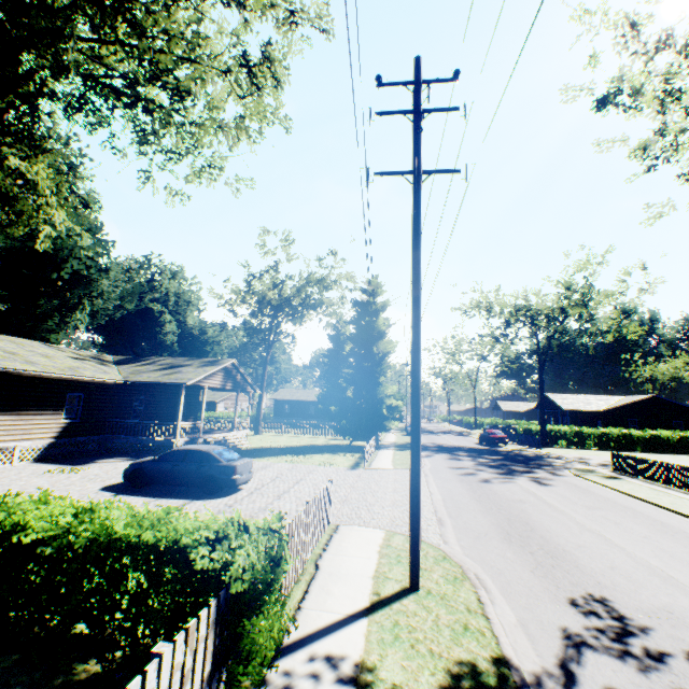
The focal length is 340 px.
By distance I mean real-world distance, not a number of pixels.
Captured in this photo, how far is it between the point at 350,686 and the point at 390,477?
13.5 m

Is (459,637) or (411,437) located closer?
(459,637)

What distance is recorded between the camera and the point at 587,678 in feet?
15.0

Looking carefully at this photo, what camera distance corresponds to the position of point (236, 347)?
247ft

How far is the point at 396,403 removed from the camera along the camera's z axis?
30453 mm

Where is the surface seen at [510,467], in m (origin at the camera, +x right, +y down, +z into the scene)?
(10.85, 8.04, 22.47)

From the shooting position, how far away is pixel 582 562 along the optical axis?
818 cm

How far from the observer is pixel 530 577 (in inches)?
289

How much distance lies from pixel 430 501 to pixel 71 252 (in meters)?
30.7

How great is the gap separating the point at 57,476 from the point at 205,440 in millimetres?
9355

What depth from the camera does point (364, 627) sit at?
5.29 meters

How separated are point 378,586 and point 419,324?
5146 millimetres

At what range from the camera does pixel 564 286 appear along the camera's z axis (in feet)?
118

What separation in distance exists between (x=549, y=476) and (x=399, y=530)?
1472 cm

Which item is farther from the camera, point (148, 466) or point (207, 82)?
point (207, 82)

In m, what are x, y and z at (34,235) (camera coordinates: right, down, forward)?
(-21.48, -7.58, 23.91)

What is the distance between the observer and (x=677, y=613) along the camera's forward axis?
622cm

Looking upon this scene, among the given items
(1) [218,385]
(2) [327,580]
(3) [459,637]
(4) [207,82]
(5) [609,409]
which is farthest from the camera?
(5) [609,409]

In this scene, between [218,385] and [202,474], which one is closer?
[202,474]

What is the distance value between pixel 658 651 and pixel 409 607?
3.67 metres

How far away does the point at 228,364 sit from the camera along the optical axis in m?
26.8

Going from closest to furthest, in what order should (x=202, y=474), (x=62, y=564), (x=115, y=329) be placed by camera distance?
(x=62, y=564) → (x=202, y=474) → (x=115, y=329)

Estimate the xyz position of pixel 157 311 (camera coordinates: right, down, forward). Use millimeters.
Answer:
(-28109, -4941, 51844)
